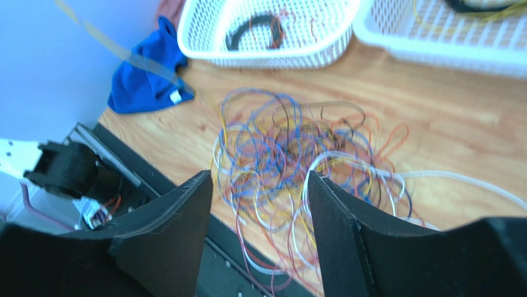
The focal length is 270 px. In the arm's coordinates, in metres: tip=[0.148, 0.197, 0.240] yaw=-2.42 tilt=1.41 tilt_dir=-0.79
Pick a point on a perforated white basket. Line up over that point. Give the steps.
Perforated white basket: at (315, 20)
Going straight down, the gripper lands at: (331, 244)
Error right in the image: about 0.028 m (measured in the arm's xy plane; from this camera angle, the point appears left of the landing spot)
Error up in the image: about 0.388 m
Image right, in the arm's axes = (cos(yaw), sin(yaw)) = (cos(-2.42), sin(-2.42)) = (-0.751, -0.661)
Image up, in the arm's axes = (-sin(yaw), cos(yaw)) = (0.661, -0.751)
Move = error right * image right + error up * image up = 0.028 * (-0.751, -0.661) + 0.388 * (0.661, -0.751) = (0.235, -0.310) m
Goal = tip + move = (0.148, 0.197) + (0.235, -0.310) = (0.383, -0.113) m
Length of the move = sqrt(0.235^2 + (-0.310)^2) = 0.389 m
Lined up before the move (within 0.02 m)? 0.389 >= 0.02, so no
